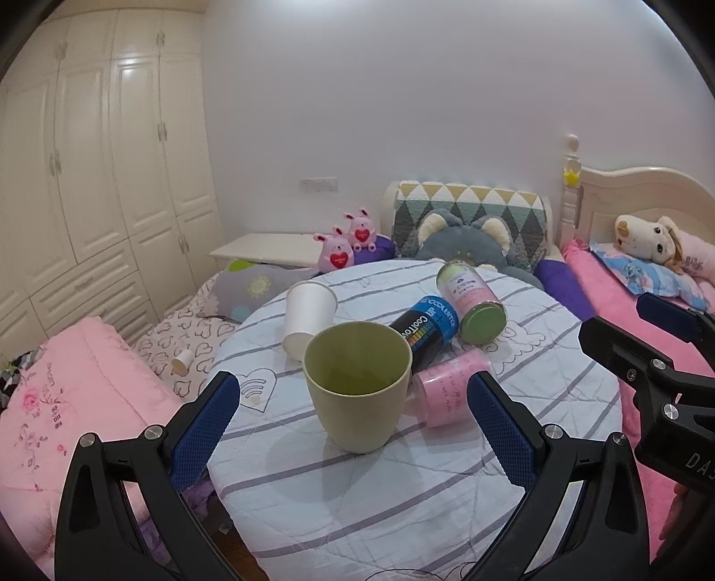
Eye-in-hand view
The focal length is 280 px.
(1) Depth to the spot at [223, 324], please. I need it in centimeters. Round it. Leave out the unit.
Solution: 115
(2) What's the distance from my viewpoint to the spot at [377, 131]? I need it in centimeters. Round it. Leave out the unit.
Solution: 116
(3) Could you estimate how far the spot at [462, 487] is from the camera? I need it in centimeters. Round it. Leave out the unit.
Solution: 17
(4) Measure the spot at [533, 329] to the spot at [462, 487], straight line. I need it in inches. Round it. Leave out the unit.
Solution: 10
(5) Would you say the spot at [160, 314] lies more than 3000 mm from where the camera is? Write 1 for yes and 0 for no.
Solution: 0
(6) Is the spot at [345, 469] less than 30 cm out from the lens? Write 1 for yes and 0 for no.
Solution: 1
